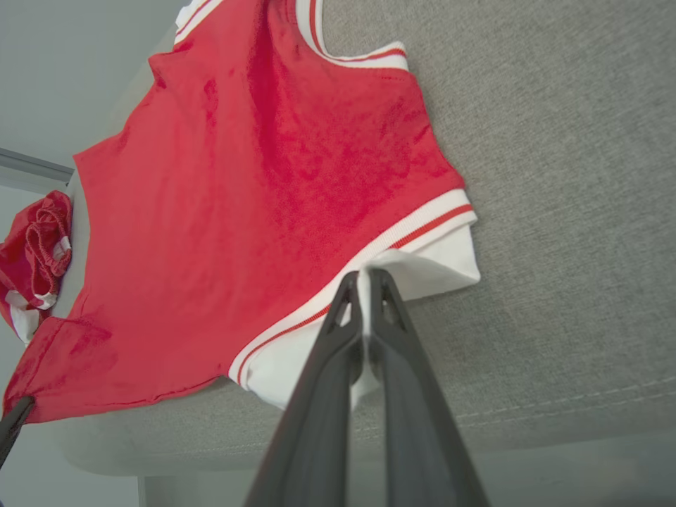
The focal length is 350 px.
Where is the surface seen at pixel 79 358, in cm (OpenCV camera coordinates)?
(-24.5, 9.9, 33.0)

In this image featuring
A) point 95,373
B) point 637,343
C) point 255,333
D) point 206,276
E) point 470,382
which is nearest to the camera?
point 637,343

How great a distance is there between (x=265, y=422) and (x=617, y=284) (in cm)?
21.2

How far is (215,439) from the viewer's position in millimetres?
263

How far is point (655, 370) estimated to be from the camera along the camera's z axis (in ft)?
0.381

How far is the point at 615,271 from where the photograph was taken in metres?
0.120

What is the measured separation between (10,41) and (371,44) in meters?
0.934

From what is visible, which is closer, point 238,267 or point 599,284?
point 599,284

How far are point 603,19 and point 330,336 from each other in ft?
0.524

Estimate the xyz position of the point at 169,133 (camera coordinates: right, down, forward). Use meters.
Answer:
(-0.148, -0.106, 0.307)

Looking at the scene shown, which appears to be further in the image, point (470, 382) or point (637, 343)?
point (470, 382)

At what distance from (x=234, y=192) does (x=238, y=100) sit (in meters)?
0.058

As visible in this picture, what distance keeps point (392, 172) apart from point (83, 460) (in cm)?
51.9

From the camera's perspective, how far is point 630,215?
11.7 centimetres

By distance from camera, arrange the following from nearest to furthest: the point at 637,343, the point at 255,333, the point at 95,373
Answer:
the point at 637,343 → the point at 255,333 → the point at 95,373

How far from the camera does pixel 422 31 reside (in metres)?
0.173

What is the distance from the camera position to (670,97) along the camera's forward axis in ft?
0.365

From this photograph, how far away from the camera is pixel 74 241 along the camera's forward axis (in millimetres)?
489

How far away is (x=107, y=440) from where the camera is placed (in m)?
0.372

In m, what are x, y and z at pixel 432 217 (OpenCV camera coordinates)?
(0.041, -0.016, 0.149)

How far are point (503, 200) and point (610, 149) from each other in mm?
41

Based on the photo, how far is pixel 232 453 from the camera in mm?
254

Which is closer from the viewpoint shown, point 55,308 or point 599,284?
point 599,284
